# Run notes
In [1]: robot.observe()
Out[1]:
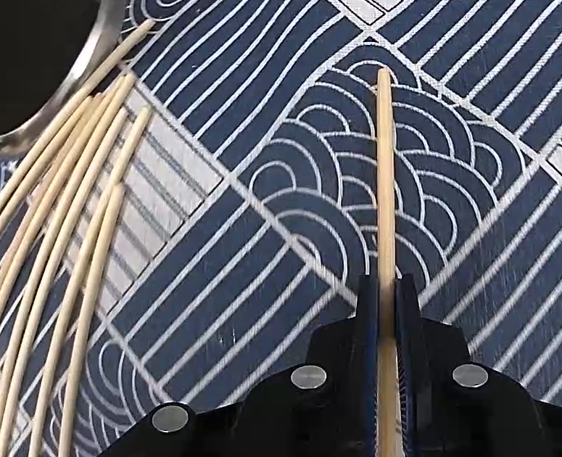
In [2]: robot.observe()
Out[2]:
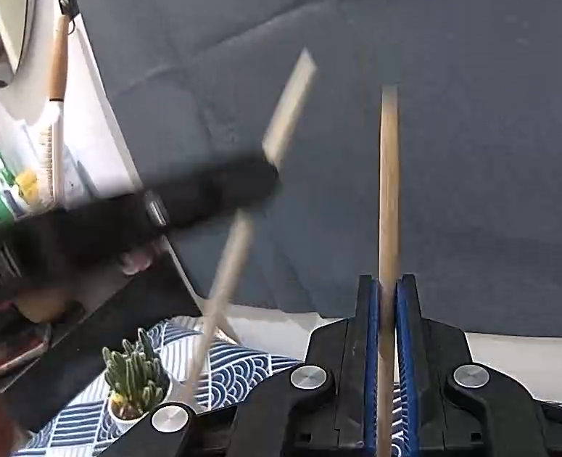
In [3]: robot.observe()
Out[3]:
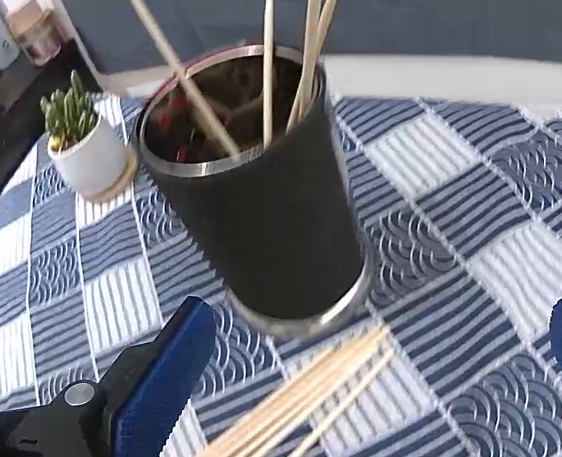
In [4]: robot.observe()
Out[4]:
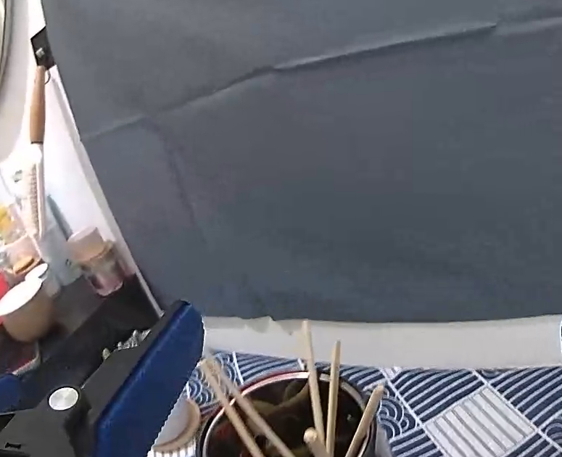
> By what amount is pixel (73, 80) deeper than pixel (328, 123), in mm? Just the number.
161
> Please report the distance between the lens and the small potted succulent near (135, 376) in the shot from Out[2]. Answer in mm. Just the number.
353
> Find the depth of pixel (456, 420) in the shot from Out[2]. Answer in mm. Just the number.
74
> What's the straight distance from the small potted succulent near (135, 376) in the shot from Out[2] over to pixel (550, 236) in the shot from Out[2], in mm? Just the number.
348
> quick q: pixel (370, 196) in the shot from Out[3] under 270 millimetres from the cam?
No
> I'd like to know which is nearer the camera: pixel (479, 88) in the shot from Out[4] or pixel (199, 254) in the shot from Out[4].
pixel (479, 88) in the shot from Out[4]
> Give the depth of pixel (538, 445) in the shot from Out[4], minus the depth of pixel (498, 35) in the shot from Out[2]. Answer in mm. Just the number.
68
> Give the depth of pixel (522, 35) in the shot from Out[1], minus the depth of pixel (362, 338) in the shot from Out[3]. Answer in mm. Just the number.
-162
